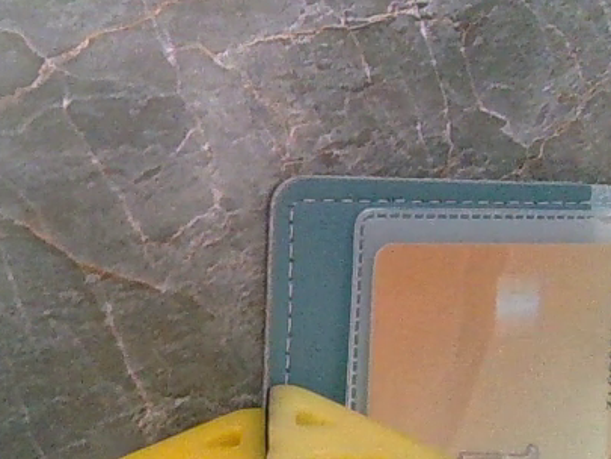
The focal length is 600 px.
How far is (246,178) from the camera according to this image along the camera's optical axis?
0.09 m

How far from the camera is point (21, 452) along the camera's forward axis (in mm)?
84

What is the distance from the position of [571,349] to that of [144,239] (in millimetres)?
78

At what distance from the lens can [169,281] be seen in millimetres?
89

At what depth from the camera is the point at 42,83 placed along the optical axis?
0.08 metres

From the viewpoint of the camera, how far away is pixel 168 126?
0.09 m

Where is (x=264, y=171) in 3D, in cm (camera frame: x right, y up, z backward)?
(-0.6, 0.9, -9.2)

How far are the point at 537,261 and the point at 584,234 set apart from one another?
0.01m

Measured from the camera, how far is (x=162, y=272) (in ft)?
0.29

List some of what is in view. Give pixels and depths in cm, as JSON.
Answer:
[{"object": "open card holder", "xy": [313, 278], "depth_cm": 9.6}, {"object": "table", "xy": [12, 67], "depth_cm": 7.8}]

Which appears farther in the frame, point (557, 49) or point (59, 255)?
point (557, 49)

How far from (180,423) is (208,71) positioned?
0.178 ft

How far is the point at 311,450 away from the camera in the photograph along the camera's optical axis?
0.07 metres

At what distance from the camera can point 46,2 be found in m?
0.08

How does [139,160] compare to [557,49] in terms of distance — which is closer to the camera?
[139,160]

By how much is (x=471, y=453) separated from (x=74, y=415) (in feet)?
0.22

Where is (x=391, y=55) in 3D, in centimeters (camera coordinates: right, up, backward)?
(1.4, 2.9, -9.7)
